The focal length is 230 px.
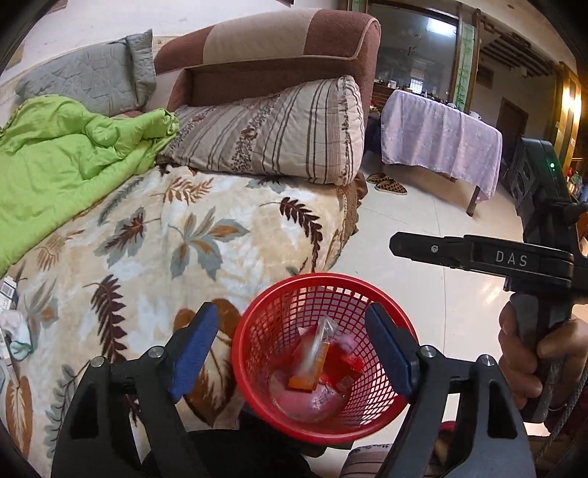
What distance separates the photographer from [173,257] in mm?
305

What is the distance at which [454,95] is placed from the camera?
6.205 feet

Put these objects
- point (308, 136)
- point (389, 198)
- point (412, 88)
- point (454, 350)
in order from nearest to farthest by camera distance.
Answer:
point (308, 136), point (454, 350), point (389, 198), point (412, 88)

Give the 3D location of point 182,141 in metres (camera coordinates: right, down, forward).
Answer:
(-0.341, -0.321, 0.587)

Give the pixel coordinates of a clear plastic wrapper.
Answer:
(320, 342)

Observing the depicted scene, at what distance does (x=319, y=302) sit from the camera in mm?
317

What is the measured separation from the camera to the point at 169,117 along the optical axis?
1.825 feet

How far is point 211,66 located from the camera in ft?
2.025

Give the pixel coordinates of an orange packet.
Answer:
(305, 382)

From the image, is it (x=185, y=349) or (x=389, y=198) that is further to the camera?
(x=389, y=198)

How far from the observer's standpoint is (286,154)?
483 millimetres

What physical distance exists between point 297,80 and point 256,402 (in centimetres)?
77.3

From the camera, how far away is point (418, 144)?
1.442 meters

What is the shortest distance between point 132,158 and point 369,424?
79.5cm

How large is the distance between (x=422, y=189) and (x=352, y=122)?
5.262 feet

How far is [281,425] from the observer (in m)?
0.150

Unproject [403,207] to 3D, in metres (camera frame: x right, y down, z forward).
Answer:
(0.766, -0.261, 1.414)

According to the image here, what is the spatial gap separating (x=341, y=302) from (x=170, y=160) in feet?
2.043

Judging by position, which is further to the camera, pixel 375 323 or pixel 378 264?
pixel 378 264

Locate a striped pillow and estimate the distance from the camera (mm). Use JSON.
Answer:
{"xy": [279, 132], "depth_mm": 503}
